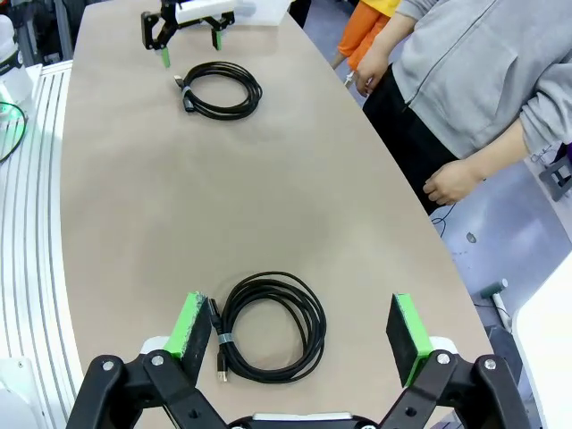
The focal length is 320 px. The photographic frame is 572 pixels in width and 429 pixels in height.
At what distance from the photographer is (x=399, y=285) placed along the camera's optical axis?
0.477 m

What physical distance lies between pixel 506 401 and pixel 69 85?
74.0 centimetres

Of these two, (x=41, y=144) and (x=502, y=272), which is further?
(x=502, y=272)

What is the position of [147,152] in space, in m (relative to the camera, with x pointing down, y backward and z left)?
(-0.113, -0.475, 0.223)

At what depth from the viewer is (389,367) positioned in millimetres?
408

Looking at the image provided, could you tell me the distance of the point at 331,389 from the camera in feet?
1.236

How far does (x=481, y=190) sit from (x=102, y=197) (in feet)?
7.764

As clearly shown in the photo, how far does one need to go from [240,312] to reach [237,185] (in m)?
0.194

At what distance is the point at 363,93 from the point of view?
34.90 inches

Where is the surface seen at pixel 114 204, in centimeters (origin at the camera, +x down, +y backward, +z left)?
(-2.7, -42.0, 25.0)

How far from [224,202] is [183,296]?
152 millimetres

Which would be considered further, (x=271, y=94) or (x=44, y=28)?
(x=44, y=28)

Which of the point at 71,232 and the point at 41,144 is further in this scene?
the point at 41,144

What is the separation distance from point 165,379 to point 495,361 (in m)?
0.103

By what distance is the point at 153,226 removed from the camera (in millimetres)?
421

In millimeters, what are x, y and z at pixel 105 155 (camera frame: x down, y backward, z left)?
(-107, -452, 292)

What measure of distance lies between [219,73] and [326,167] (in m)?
0.299

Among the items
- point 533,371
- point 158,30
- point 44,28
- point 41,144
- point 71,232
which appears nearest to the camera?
point 71,232

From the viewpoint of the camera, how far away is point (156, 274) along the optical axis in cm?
39.1

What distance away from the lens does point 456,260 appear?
168.1 centimetres

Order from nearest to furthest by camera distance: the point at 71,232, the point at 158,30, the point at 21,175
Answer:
the point at 71,232
the point at 21,175
the point at 158,30

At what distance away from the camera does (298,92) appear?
635mm

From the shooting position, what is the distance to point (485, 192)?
6.815 feet
